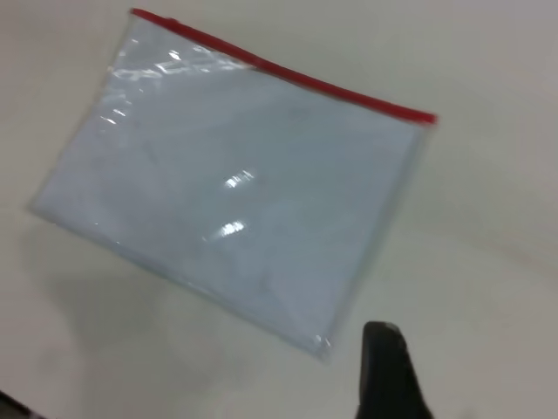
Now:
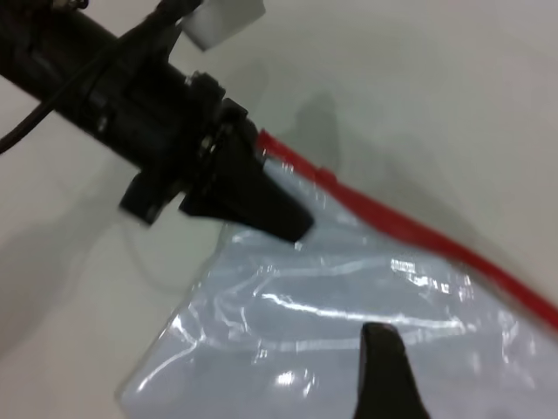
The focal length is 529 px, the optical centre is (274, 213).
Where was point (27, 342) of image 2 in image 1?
out of view
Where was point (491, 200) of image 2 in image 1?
[272, 38]
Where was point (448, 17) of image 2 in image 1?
out of view
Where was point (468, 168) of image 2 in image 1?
[256, 23]
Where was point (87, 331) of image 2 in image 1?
out of view
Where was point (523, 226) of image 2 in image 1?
[291, 48]
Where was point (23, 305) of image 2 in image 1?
out of view
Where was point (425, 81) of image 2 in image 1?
out of view
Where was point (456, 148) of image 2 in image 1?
[247, 14]
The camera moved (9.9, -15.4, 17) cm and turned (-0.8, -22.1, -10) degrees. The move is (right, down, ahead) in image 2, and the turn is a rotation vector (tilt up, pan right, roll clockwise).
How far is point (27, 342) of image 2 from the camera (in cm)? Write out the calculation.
In image 1: out of view, so can't triangulate
Depth ≈ 42.7 cm
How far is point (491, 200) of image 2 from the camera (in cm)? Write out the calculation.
In image 1: (272, 38)
Lens distortion: small
With the camera's turn undone = (272, 38) rotated by (0.8, 22.1, 10) degrees = (522, 35)
Parallax in y = 35 - 200 = -165 px
Pixels from centre = 35 - 213 = -178 px
Depth = (focal length · move down - pixels from centre · move ahead) / parallax = (529 · (-15.4) - (-178) · 17) / (-165) = (-8146.6 - (-3026)) / (-165) = -5120.6 / (-165) = 31.0 cm
